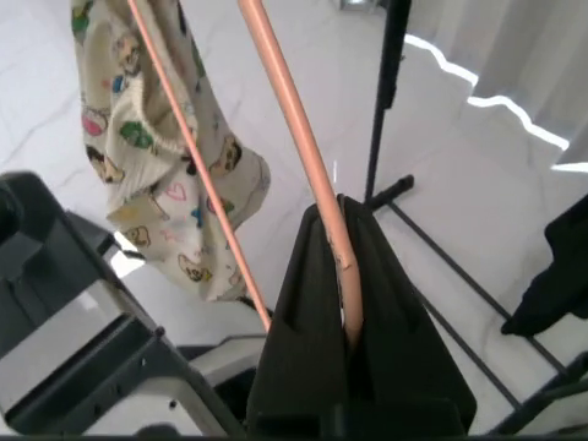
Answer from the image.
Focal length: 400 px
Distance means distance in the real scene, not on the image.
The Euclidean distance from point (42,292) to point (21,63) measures 6 ft.
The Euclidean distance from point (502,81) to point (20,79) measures 7 ft.
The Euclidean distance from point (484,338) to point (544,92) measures 3 ft.
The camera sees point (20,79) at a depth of 6 ft.
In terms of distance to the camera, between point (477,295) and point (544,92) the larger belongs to point (544,92).
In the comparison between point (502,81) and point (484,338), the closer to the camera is point (484,338).
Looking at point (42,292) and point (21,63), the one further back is point (21,63).
